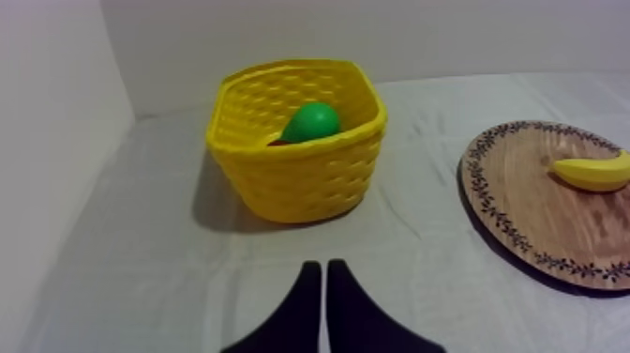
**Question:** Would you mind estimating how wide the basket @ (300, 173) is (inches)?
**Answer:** Approximately 6.7 inches.

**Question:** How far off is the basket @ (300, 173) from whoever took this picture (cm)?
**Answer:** Approximately 32.6 centimetres.

